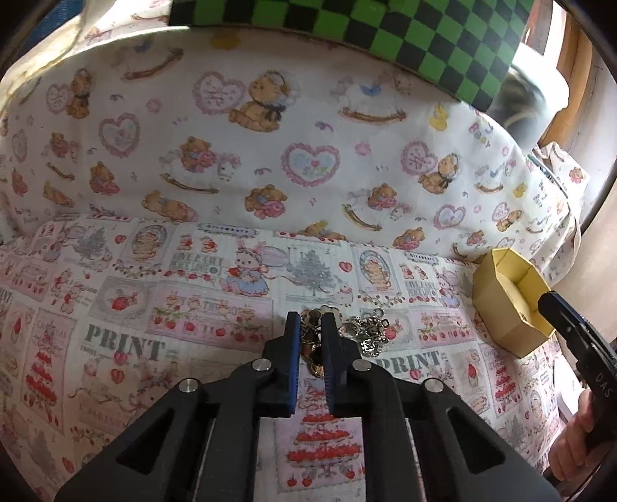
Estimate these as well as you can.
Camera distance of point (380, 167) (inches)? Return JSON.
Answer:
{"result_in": 5.7}
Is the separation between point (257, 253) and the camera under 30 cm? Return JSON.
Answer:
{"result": true}
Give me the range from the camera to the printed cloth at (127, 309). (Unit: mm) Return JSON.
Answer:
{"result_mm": 106}
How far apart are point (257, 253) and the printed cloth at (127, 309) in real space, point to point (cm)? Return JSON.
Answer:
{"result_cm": 9.5}
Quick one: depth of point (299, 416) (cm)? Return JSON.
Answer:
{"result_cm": 10.0}
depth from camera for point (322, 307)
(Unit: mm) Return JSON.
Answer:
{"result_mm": 142}
